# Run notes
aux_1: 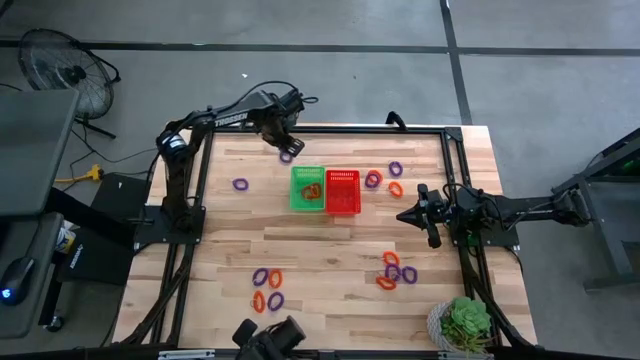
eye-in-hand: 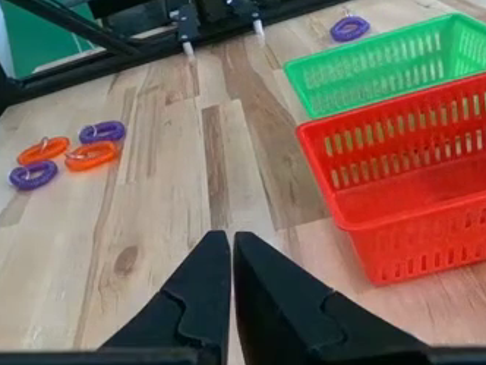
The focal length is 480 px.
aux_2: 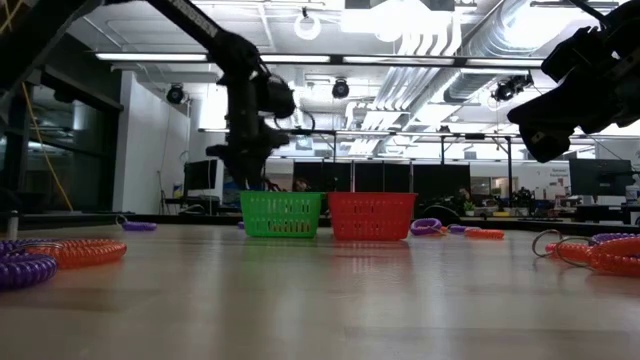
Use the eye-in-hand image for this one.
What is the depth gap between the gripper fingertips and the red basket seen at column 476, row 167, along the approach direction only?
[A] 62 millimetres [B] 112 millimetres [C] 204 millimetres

[C]

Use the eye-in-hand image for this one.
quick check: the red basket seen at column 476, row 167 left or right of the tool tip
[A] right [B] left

[A]

